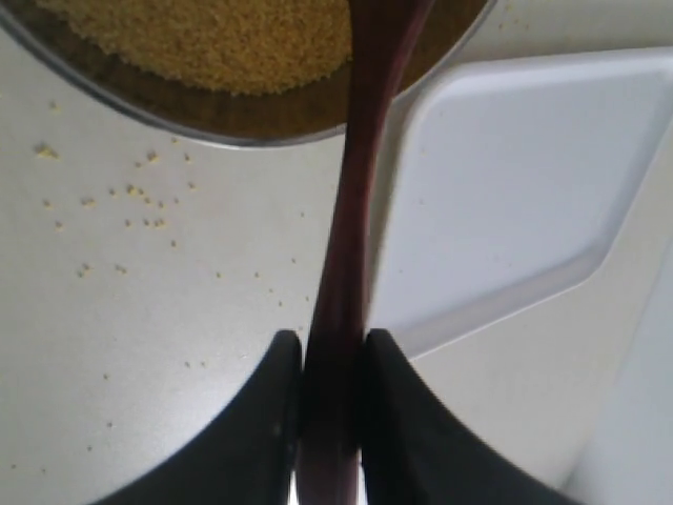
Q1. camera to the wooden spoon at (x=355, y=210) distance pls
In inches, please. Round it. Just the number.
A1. 4

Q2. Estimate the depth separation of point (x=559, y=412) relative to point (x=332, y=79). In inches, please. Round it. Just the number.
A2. 20

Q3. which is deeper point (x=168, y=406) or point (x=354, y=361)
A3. point (x=168, y=406)

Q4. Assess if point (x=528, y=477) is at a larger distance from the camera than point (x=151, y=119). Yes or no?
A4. No.

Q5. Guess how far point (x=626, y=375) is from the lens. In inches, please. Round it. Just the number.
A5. 28

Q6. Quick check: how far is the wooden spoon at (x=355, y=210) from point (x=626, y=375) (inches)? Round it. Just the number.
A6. 29

